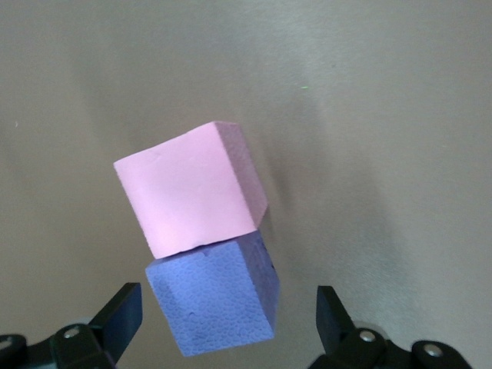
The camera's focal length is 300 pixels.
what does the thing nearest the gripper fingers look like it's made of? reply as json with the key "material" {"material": "foam"}
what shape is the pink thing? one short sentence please it's shaped like a cube.
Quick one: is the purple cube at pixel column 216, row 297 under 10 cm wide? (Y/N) Y.
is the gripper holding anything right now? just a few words no, nothing between its fingers is gripped
